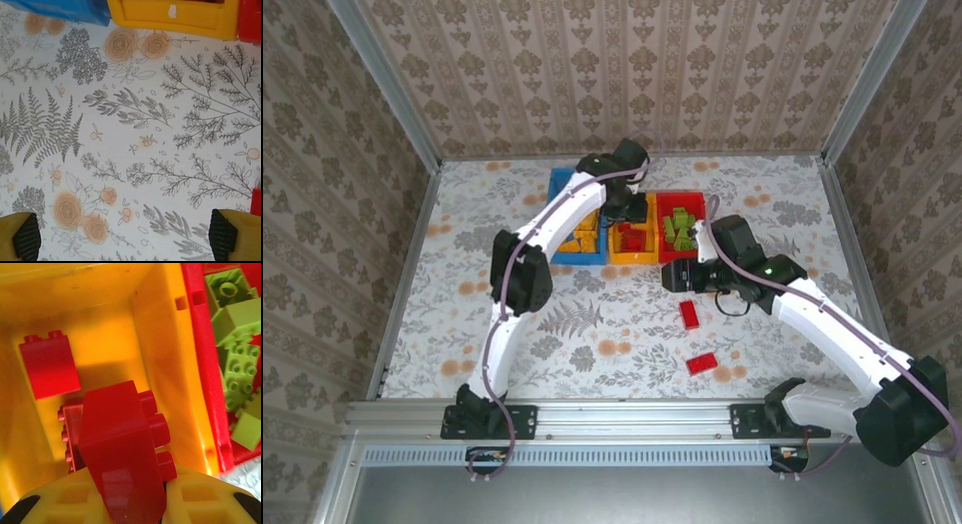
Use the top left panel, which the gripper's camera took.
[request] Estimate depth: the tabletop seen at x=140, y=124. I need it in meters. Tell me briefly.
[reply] The distance from the camera to the tabletop seen at x=140, y=124 is 0.284m.
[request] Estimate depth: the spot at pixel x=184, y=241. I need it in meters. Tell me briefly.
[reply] The distance from the camera to the spot at pixel x=184, y=241 is 0.254m.
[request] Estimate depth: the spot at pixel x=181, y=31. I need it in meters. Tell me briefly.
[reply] The distance from the camera to the spot at pixel x=181, y=31 is 0.241m.
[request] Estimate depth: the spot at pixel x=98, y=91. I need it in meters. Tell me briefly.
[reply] The distance from the camera to the spot at pixel x=98, y=91 is 0.311m.
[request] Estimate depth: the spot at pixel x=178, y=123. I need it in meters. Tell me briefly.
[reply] The distance from the camera to the spot at pixel x=178, y=123 is 0.266m.
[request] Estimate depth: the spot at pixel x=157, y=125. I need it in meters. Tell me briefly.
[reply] The distance from the camera to the spot at pixel x=157, y=125 is 0.276m.
